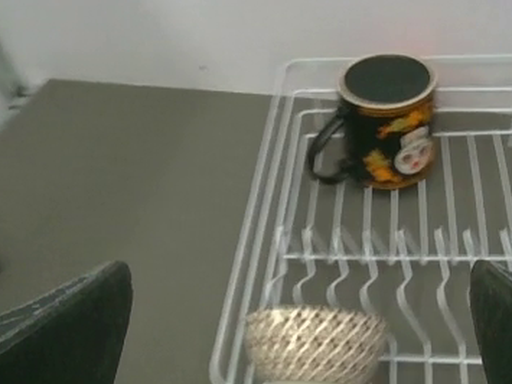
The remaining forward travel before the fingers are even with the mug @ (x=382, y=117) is 0.337 metres.
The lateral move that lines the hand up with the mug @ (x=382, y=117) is 0.073 metres to the right.
